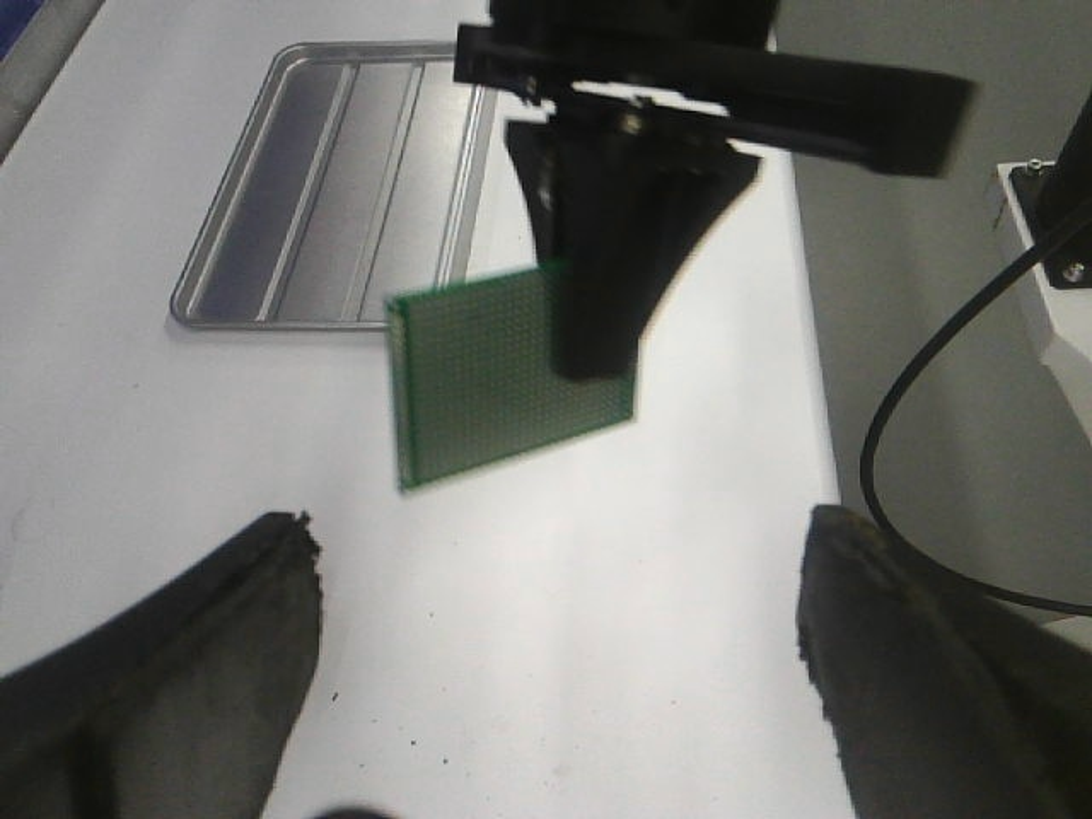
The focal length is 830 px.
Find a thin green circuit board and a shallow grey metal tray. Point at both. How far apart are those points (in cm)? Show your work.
Thin green circuit board: at (480, 396), depth ≈ 23.2 cm
Shallow grey metal tray: at (347, 197), depth ≈ 48.7 cm
Gap in the image plane ≈ 14.6 cm
Depth gap = 48.7 − 23.2 = 25.5 cm
Distance = √(gap in the image plane² + depth gap²) = √(14.6² + 25.5²) = 29.4 cm
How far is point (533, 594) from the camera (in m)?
0.34
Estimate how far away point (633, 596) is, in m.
0.34
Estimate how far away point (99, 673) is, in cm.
7.0
